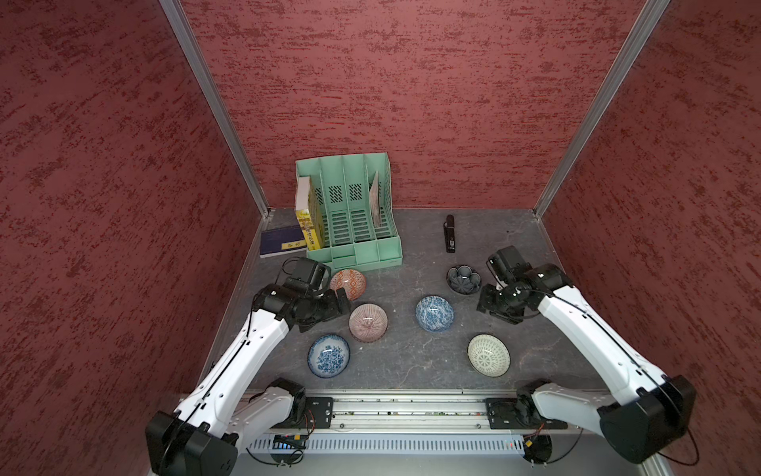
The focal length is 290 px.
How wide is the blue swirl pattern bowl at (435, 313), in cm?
12.3
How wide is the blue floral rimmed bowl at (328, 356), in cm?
12.2
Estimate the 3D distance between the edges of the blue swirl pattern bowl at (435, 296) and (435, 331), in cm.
10.9
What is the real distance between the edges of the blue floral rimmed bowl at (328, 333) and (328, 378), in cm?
12.0
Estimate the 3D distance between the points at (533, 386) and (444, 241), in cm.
57.6
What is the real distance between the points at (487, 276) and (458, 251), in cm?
14.1
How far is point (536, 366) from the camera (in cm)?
83.9
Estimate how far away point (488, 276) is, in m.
1.036
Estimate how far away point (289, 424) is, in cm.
69.0
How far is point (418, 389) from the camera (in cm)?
80.3
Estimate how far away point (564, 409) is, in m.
0.566
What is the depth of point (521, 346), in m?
0.875
